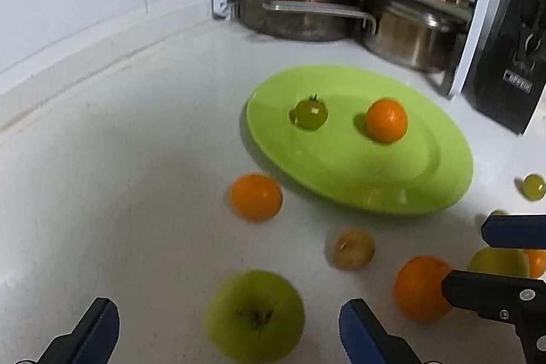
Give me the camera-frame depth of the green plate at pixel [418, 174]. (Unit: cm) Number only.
25.6
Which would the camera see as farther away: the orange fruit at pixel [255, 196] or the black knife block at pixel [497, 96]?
black knife block
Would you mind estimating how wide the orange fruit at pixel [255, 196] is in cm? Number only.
3.5
